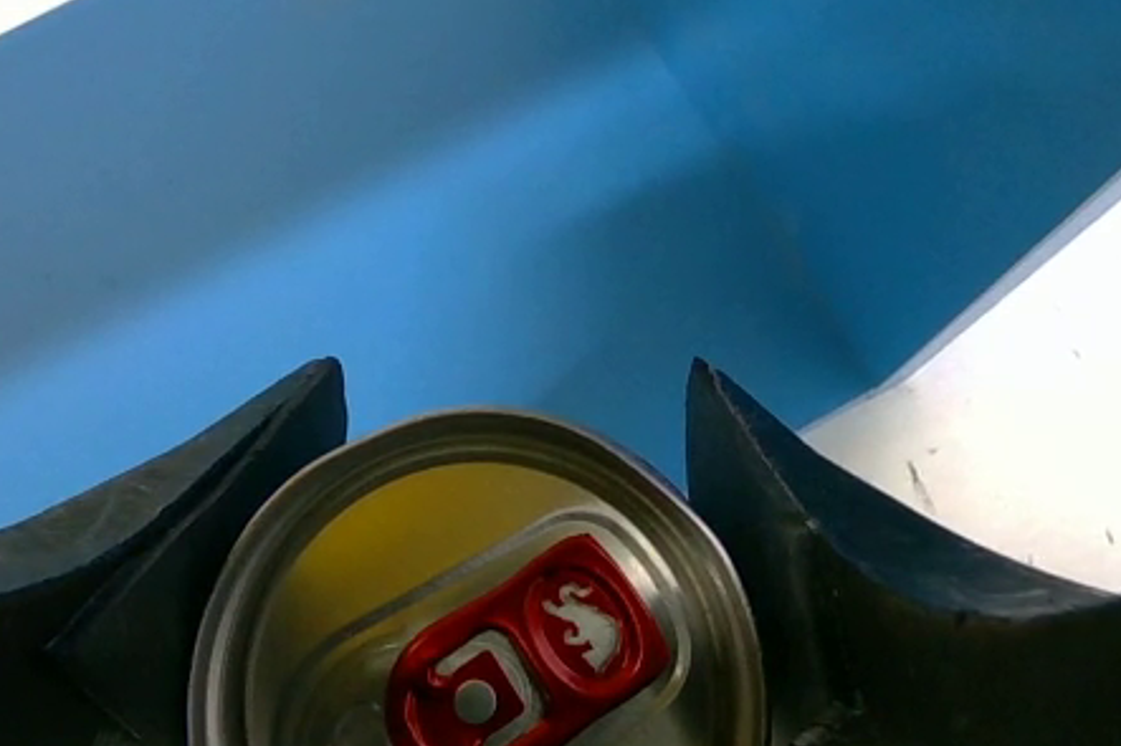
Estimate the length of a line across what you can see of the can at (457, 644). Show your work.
Actual span: about 4.9 cm
Opposite edges: (198, 644), (757, 644)
Span in the image = 757 - 198 = 559 px
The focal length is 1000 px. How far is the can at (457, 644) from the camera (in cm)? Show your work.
Distance from the camera = focal length * actual span / span in the image = 1000 * 4.9 / 559 = 8.8 cm
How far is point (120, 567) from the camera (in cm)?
7.5
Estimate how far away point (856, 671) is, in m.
0.062
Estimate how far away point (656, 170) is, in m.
0.247
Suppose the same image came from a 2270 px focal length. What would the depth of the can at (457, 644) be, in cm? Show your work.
Distance from the camera = focal length * actual span / span in the image = 2270 * 4.9 / 559 = 19.9 cm
